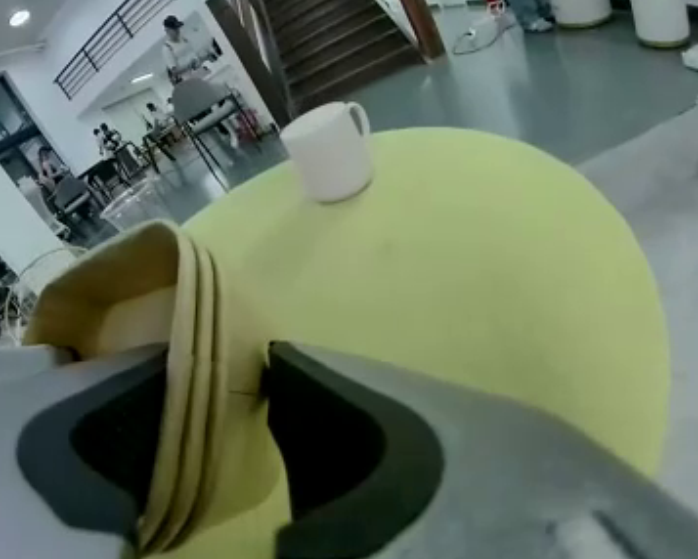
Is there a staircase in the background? Yes, there is a staircase in the background.
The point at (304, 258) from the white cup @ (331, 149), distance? about 0.117m
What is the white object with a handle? It is a mug.
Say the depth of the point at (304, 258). about 0.287m
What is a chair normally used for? Sitting on.
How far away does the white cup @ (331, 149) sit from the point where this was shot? about 0.289m
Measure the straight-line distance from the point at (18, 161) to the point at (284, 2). about 6.597m
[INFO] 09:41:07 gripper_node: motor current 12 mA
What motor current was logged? The logged motor current was 12 mA.
